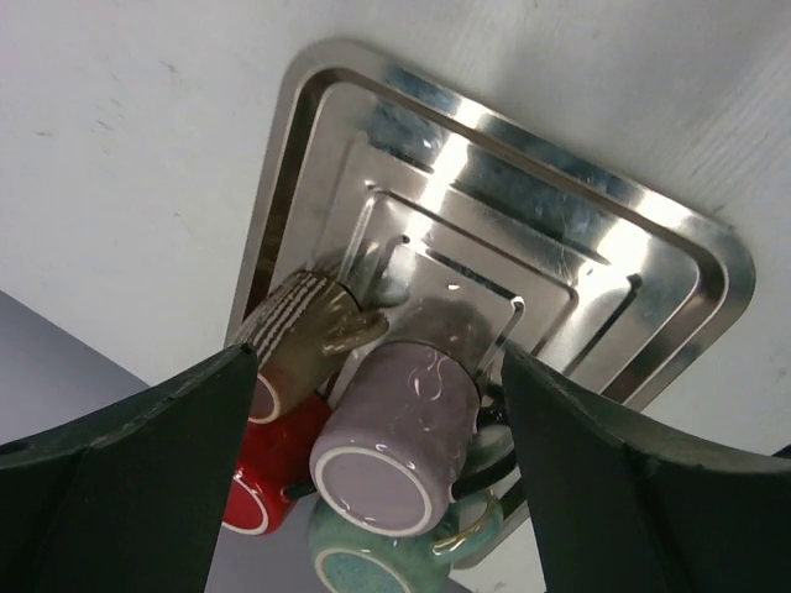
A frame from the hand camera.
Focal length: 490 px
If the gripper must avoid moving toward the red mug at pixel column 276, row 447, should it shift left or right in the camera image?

right

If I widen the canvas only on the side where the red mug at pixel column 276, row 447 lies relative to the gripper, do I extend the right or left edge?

left

